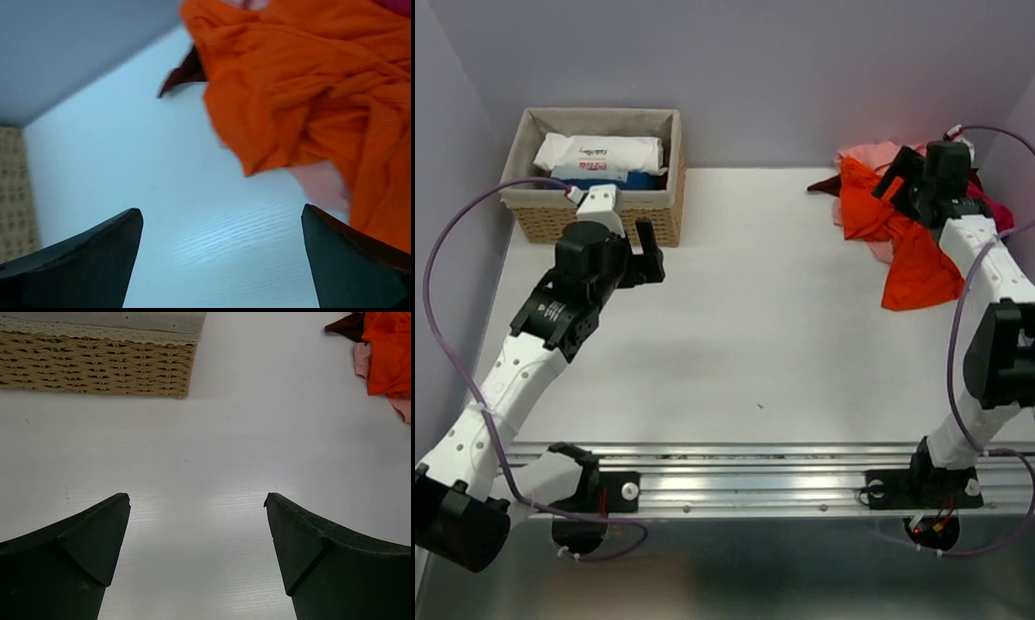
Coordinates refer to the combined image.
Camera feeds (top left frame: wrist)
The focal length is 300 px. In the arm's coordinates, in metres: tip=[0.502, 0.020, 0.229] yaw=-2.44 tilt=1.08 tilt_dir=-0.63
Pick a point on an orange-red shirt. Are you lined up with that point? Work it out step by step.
Orange-red shirt: at (343, 90)
Going straight down, the gripper lands at: (298, 216)
Offset right in the picture ≈ 0.058 m
Offset up in the picture ≈ 0.095 m
Picture right, in the arm's axes = (cos(yaw), sin(yaw)) = (cos(-2.44), sin(-2.44)) = (-0.764, -0.645)
Picture up, in the arm's axes = (-sin(yaw), cos(yaw)) = (0.645, -0.764)
Move = offset right × picture right + offset up × picture up = 0.058 × (-0.764, -0.645) + 0.095 × (0.645, -0.764) = (0.017, -0.110) m
Goal = tip + move = (0.502, 0.020) + (0.017, -0.110) = (0.519, -0.090) m
Length of the move = √(0.017² + (-0.110)²) = 0.111 m
Lined up (within 0.02 m)? 0.111 ≥ 0.02, so no
